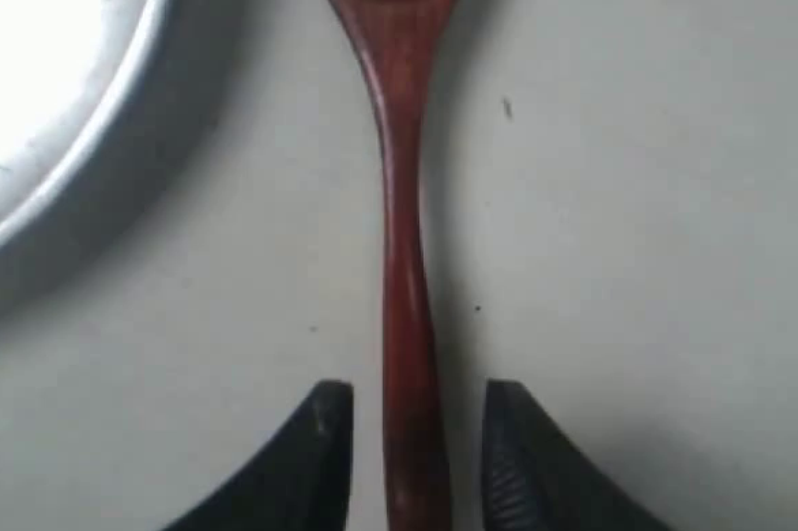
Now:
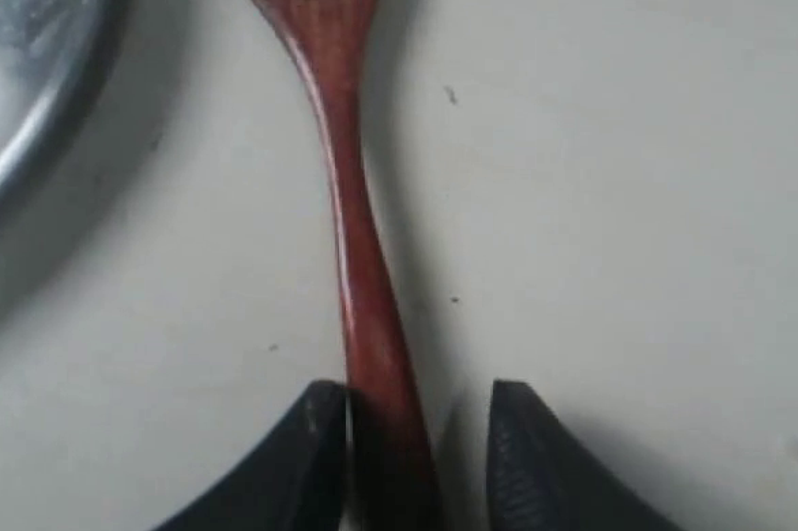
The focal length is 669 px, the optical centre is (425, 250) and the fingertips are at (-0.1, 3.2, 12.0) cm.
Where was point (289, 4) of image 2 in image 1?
[364, 5]
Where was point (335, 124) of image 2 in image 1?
[397, 141]
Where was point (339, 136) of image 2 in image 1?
[399, 154]
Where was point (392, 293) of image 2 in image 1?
[428, 304]
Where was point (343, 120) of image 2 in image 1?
[405, 139]
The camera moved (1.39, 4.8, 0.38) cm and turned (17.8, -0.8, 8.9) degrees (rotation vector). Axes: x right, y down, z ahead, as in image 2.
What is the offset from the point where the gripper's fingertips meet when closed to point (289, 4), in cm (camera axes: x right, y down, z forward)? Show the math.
Match in image 1: (364, 5)
Lens distortion: small
With the camera's turn undone = (364, 5) rotated by (-17.8, 0.8, -8.9) degrees = (357, 233)
Parallax in y = 233 - 4 = 229 px
Pixels from centre = 233 - 250 = -17 px
Depth = (focal length * move down - pixels from centre * move ahead) / parallax = (669 * 4.8 - (-17) * 0.38) / 229 = (3211.2 - (-6.46)) / 229 = 3217.66 / 229 = 14.1 cm
Right of the camera = (x - centre x) * depth / focal length = (289 - 425) * 14.1 / 669 = -2.9 cm
Down from the camera = (y - centre y) * depth / focal length = (4 - 250) * 14.1 / 669 = -5.2 cm
Offset = (right, down, depth) - fingertips = (-2.9, -5.2, 14.1) - (-0.1, 3.2, 12.0) = (-2.8, -8.4, 2.1) cm
If I closed now, would that point be between the fingertips? no
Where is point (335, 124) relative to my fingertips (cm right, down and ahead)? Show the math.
Match in image 1: (397, 141)
Lens distortion: small
With the camera's turn undone = (397, 141) rotated by (-17.8, 0.8, -8.9) degrees = (406, 355)
Parallax in y = 355 - 124 = 231 px
Pixels from centre = 355 - 250 = 105 px
Depth = (focal length * move down - pixels from centre * move ahead) / parallax = (669 * 4.8 - 105 * 0.38) / 231 = (3211.2 - 39.9) / 231 = 3171.3 / 231 = 13.7 cm
Right of the camera = (x - centre x) * depth / focal length = (335 - 425) * 13.7 / 669 = -1.8 cm
Down from the camera = (y - centre y) * depth / focal length = (124 - 250) * 13.7 / 669 = -2.6 cm
Offset = (right, down, depth) - fingertips = (-1.8, -2.6, 13.7) - (-0.1, 3.2, 12.0) = (-1.7, -5.8, 1.7) cm
If I closed now, would that point be between the fingertips? no
